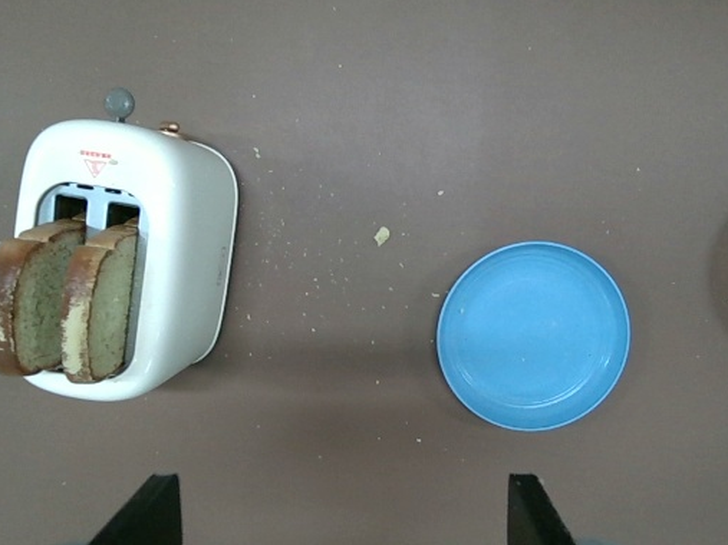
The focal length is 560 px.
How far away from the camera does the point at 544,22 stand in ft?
1.817

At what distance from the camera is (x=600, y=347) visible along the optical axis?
575 millimetres

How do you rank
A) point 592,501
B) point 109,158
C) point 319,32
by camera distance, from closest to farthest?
point 109,158 < point 319,32 < point 592,501

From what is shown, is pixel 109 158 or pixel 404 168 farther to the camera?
pixel 404 168

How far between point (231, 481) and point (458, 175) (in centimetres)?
41.6

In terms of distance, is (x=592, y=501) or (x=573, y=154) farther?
(x=592, y=501)

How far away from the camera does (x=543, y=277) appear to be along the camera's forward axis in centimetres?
57.3

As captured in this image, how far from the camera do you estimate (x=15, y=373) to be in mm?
391

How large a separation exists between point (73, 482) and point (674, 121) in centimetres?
75.7

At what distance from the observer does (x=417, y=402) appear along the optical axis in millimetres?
601

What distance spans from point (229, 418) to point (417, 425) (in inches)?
8.11

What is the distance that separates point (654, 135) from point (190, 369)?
0.547 meters

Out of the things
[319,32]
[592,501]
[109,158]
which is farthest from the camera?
[592,501]

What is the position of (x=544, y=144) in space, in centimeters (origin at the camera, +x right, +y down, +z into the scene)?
(18.6, -13.2, 56.6)

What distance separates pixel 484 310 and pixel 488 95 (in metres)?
0.221

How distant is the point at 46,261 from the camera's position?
1.306ft

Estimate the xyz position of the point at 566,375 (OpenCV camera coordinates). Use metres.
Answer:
(0.215, 0.109, 0.583)

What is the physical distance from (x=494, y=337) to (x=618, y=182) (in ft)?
0.674

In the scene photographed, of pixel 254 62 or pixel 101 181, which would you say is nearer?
pixel 101 181

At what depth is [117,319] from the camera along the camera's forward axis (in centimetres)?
42.2

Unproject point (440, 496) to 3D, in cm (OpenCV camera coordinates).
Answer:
(8.5, 24.9, 61.1)

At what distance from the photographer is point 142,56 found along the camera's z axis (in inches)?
22.65

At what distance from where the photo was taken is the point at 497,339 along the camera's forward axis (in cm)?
58.3
